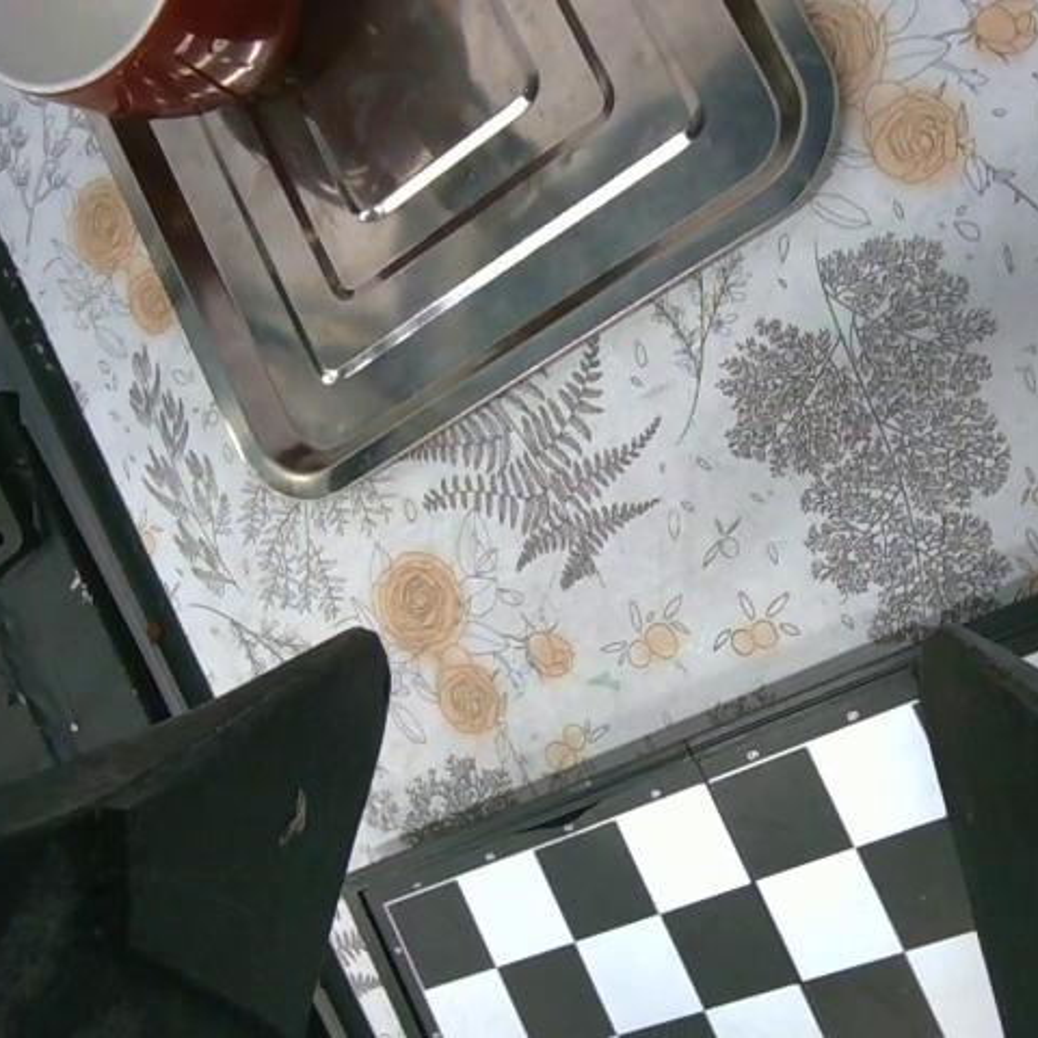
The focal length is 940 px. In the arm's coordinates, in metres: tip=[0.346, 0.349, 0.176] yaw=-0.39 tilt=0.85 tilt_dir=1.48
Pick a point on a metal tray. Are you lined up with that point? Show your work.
Metal tray: at (511, 156)
Spot straight below the gripper: (823, 550)
Gap right in the image ≈ -0.110 m
Gap up in the image ≈ 0.139 m
Image right, in the arm's axes = (cos(yaw), sin(yaw)) = (cos(-0.39), sin(-0.39)) = (0.925, -0.380)
Image up, in the arm's axes = (-sin(yaw), cos(yaw)) = (0.380, 0.925)
Move = gap right × image right + gap up × image up = -0.110 × (0.925, -0.380) + 0.139 × (0.380, 0.925) = (-0.049, 0.170) m
Goal = tip + move = (0.346, 0.349) + (-0.049, 0.170) = (0.297, 0.519) m
Length of the move = √((-0.049)² + 0.170²) = 0.177 m
Lined up (within 0.02 m)? 0.177 ≥ 0.02, so no
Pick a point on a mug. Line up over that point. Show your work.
Mug: at (148, 59)
Spot straight below the gripper: (823, 550)
Gap right in the image ≈ -0.199 m
Gap up in the image ≈ 0.158 m
Image right, in the arm's axes = (cos(yaw), sin(yaw)) = (cos(-0.39), sin(-0.39)) = (0.925, -0.380)
Image up, in the arm's axes = (-sin(yaw), cos(yaw)) = (0.380, 0.925)
Move = gap right × image right + gap up × image up = -0.199 × (0.925, -0.380) + 0.158 × (0.380, 0.925) = (-0.124, 0.222) m
Goal = tip + move = (0.346, 0.349) + (-0.124, 0.222) = (0.222, 0.571) m
Length of the move = √((-0.124)² + 0.222²) = 0.254 m
Lined up before the move (within 0.02 m)? 0.254 ≥ 0.02, so no
